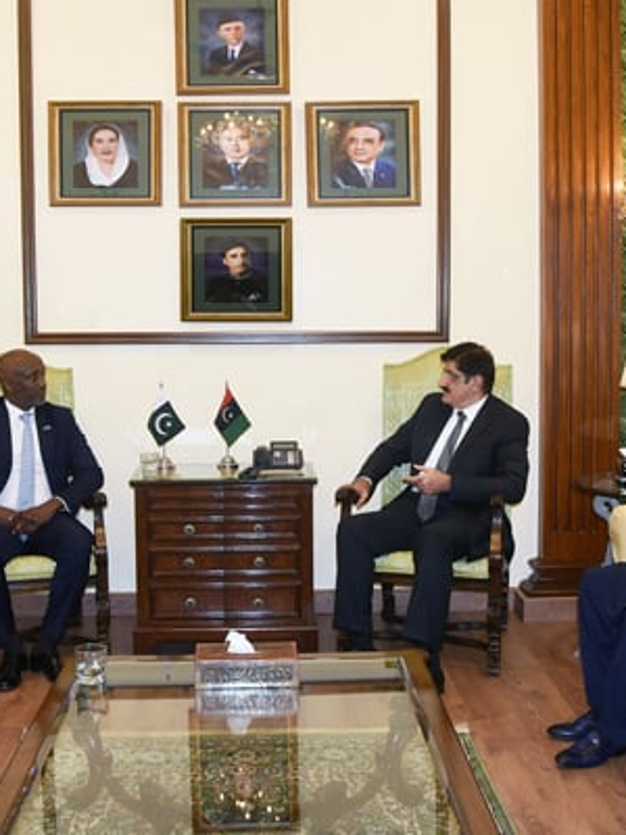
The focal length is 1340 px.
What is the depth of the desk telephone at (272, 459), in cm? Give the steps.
Opposite edges: (241, 472), (304, 462)
Physical size across the view: about 28.9 cm
Apparent size = sqrt((304 - 241)^2 + (472 - 462)^2) = 64 px
Depth = focal length * physical size / apparent size = 1340 * 28.9 / 64 = 605.1 cm
